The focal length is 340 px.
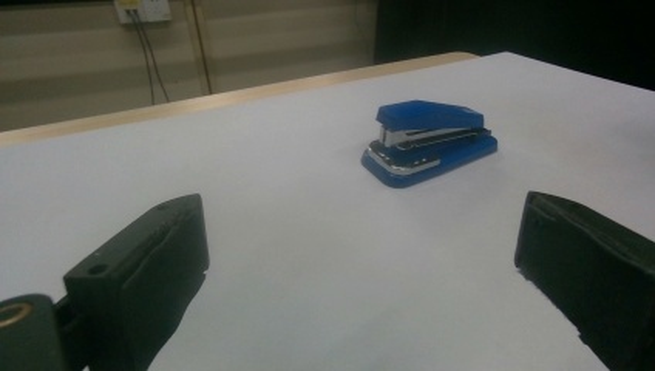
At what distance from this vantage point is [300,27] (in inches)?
60.75

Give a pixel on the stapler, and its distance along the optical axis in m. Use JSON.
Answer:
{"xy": [428, 141], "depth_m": 0.292}

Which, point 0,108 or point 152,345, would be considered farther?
point 0,108

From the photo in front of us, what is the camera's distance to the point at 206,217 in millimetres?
249

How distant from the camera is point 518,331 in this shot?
0.179 m

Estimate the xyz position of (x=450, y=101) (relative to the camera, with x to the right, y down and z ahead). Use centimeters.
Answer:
(15.7, -10.8, 42.9)

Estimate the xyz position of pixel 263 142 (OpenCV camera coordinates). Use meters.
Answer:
(-0.065, -0.043, 0.337)

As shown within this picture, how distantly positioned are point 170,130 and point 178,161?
67 mm

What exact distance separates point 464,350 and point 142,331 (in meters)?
0.160

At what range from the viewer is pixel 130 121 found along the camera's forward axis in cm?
42.0

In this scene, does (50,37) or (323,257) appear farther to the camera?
(50,37)

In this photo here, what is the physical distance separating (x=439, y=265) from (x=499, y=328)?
4.9cm

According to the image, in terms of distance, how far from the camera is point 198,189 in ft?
0.906

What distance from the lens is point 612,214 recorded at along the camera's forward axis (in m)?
0.256

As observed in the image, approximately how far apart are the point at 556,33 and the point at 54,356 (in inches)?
38.89

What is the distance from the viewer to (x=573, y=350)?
0.561ft

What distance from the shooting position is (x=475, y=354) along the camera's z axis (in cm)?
16.9

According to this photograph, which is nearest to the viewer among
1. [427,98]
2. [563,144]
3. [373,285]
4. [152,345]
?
[152,345]
